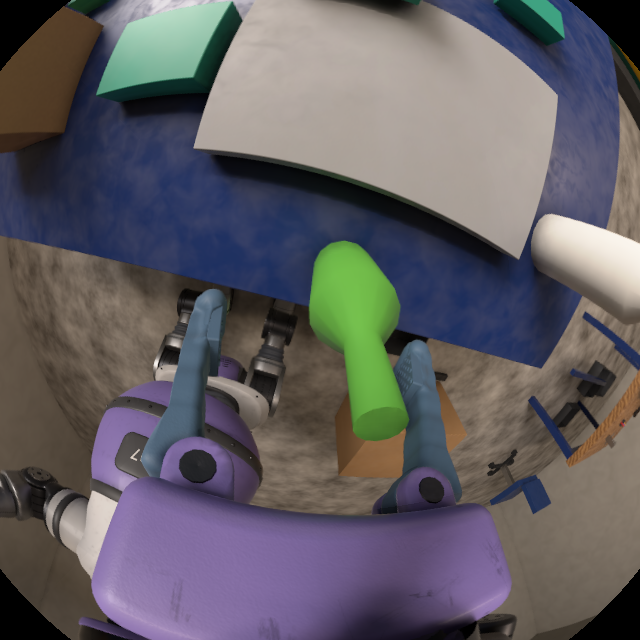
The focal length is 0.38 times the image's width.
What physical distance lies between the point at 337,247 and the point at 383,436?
193 mm

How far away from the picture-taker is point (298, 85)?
0.154 metres

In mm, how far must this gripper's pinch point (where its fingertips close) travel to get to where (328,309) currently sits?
29

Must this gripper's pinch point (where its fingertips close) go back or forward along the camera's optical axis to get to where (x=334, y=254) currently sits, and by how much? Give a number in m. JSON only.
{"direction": "forward", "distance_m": 0.082}

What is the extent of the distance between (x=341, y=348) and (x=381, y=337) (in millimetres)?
26

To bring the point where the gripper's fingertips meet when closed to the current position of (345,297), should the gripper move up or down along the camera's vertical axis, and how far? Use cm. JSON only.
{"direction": "up", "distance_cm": 2.3}

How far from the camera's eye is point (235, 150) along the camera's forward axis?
7.30 inches

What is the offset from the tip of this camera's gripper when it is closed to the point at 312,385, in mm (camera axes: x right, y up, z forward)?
(-46, -409, 1387)

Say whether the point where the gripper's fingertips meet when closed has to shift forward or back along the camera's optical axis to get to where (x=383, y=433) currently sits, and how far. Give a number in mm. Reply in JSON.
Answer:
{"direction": "back", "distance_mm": 40}

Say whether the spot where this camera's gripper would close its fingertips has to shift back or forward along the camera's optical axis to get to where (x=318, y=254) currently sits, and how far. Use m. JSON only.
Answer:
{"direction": "forward", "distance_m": 0.143}

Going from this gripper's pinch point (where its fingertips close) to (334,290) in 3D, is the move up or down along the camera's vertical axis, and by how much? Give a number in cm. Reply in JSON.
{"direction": "up", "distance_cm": 2.9}

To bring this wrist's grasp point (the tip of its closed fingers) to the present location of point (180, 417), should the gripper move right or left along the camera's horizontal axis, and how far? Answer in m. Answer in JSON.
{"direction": "left", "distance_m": 0.037}

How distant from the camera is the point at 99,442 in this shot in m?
0.292

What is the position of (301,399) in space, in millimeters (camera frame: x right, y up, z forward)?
(-125, -536, 1585)

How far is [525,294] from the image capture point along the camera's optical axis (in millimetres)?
300

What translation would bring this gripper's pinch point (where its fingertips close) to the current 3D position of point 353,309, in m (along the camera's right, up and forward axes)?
(0.022, 0.016, 0.012)

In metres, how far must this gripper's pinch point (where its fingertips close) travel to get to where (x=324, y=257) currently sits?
0.121

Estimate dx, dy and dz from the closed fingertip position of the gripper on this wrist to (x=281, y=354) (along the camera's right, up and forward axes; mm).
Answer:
(-132, -111, 701)

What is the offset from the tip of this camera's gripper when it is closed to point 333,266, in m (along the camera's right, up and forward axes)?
(0.012, 0.051, 0.050)
